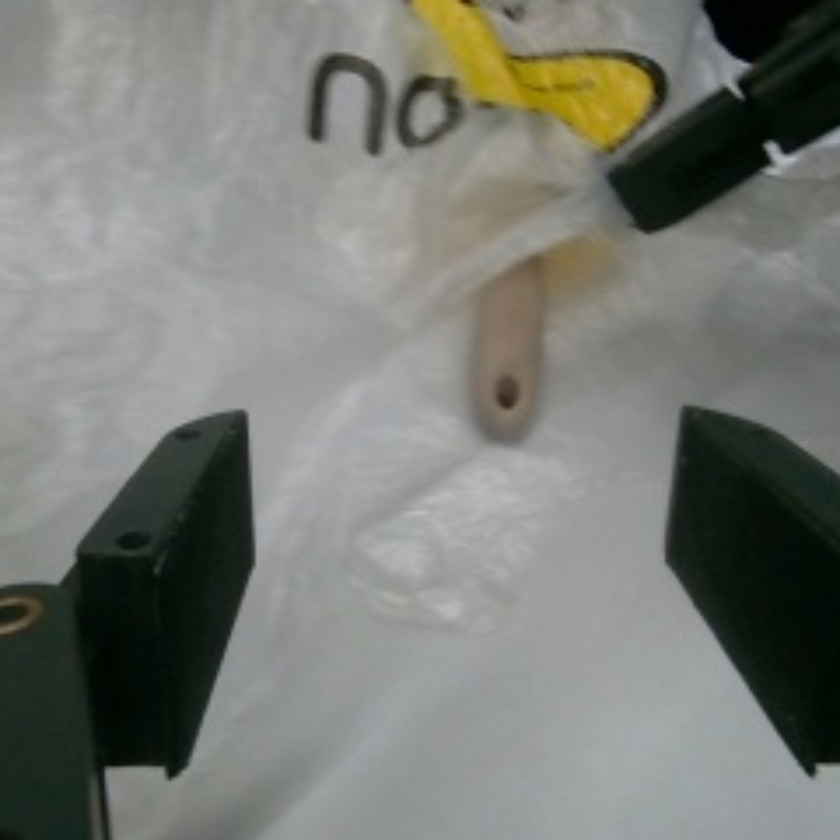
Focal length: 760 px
How far away from the viewer does the small wooden handle sit?
24.5cm

Can I get the width of the small wooden handle?
2.3cm

